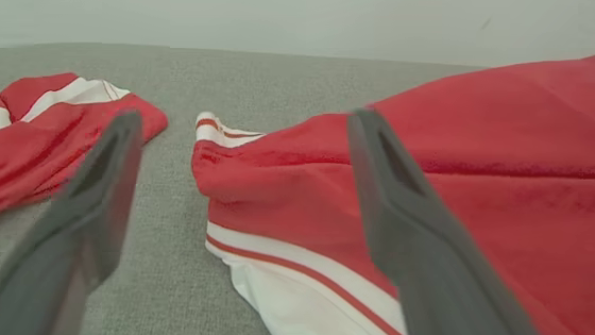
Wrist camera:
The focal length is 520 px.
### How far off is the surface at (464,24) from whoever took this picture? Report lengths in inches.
26.1 inches.

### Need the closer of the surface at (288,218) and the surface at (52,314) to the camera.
The surface at (52,314).

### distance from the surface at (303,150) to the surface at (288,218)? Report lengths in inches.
1.4 inches.

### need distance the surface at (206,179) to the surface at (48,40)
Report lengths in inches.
21.0 inches.

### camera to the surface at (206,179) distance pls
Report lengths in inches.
8.9 inches.

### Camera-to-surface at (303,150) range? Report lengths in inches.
9.8 inches.

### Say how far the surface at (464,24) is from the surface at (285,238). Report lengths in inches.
20.5 inches.

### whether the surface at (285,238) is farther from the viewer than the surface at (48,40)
Nope.

